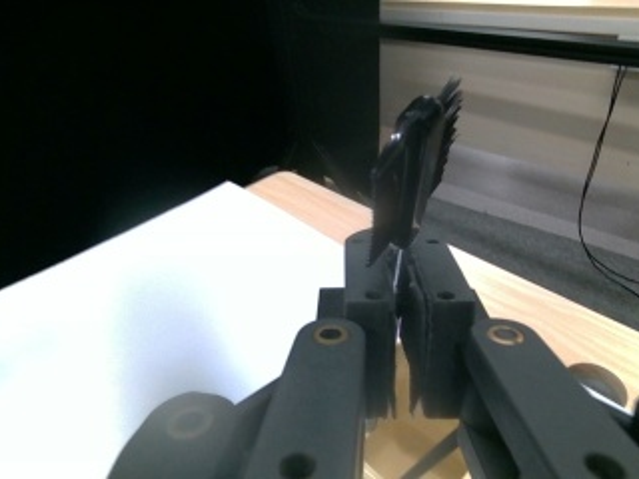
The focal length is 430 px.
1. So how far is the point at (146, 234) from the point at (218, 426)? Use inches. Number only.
22.8
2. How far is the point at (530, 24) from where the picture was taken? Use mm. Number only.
1120
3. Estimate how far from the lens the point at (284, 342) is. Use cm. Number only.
41.0
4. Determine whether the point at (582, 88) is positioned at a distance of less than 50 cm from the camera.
No
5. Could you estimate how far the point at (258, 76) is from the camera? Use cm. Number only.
148.4
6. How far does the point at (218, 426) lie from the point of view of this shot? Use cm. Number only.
5.6
